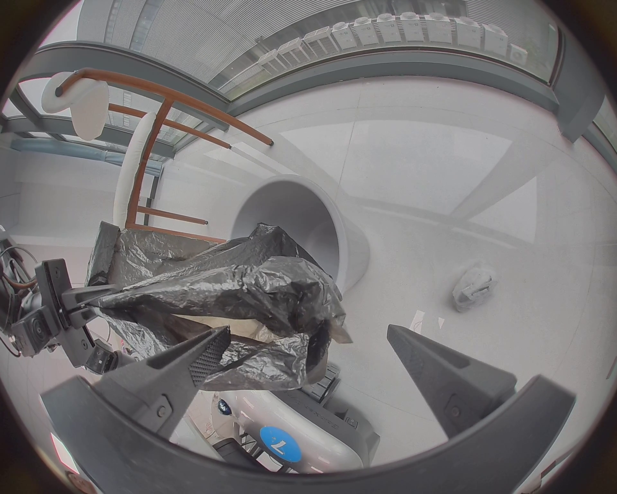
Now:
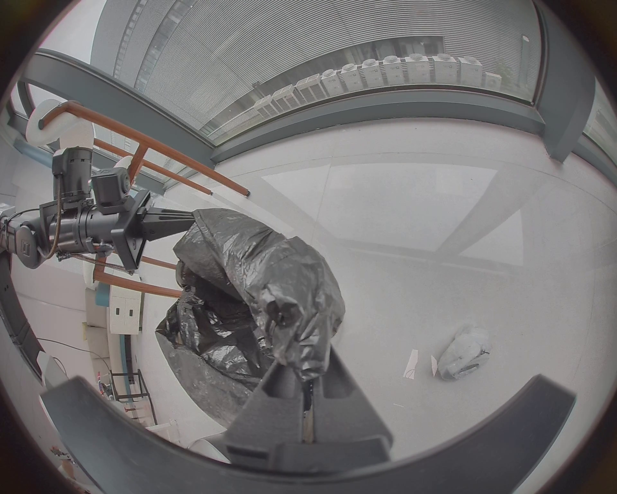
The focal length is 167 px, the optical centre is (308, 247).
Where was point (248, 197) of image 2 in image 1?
[271, 148]
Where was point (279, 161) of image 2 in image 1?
[302, 111]
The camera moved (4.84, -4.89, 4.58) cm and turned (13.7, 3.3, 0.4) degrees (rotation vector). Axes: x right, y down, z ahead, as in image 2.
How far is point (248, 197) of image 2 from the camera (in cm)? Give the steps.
Same point in image 1: (271, 148)
Lens distortion: too large to triangulate
Estimated depth ~ 58.9 cm
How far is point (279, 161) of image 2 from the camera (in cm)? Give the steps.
Same point in image 1: (302, 111)
Lens distortion: too large to triangulate
Estimated depth ~ 55.3 cm
